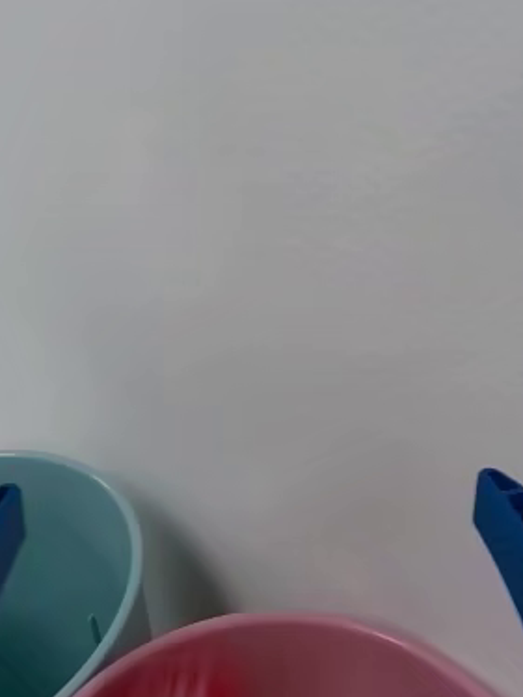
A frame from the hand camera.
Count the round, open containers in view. Two
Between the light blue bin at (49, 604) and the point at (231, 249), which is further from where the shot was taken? light blue bin at (49, 604)
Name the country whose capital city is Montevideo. Uruguay
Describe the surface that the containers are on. A plain whitish surface
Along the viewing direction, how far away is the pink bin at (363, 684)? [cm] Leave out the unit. 26.1
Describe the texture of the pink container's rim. The rim is smooth and slightly shiny, with no visible pattern.
